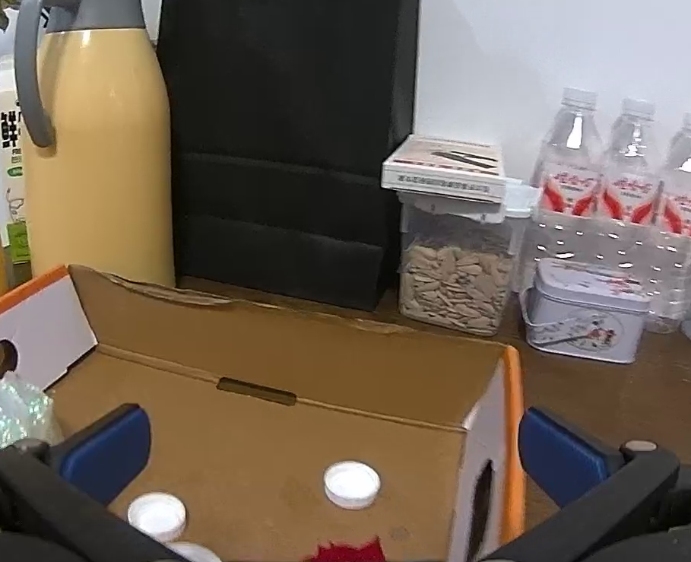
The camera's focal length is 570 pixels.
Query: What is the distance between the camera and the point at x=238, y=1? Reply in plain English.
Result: 48.0 cm, roughly.
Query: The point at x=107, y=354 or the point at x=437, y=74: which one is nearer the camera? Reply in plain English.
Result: I'd say the point at x=107, y=354.
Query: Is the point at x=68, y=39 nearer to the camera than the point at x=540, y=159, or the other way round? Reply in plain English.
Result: Looks like the point at x=68, y=39.
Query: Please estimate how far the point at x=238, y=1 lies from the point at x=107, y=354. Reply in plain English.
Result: Straight line: 33.8 cm.
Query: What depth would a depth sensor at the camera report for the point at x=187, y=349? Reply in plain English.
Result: Depth: 39.3 cm.
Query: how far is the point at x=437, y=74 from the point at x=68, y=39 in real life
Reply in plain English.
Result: Best guess: 35.9 cm.
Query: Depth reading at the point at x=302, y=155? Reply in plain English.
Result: Its depth is about 50.5 cm.
